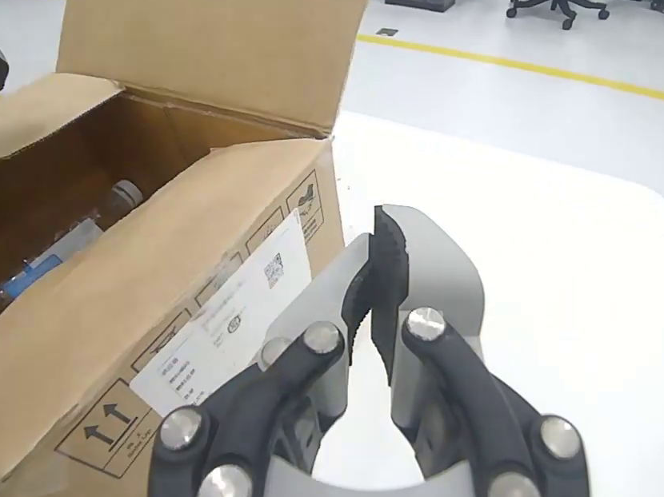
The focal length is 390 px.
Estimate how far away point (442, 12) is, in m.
2.587
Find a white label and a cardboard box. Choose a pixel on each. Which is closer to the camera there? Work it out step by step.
White label: pixel (223, 337), depth ≈ 21.1 cm
Cardboard box: pixel (198, 76), depth ≈ 28.4 cm
Depths: 21.1 < 28.4
Closer: white label
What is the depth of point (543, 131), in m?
1.628
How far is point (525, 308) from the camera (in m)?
0.349
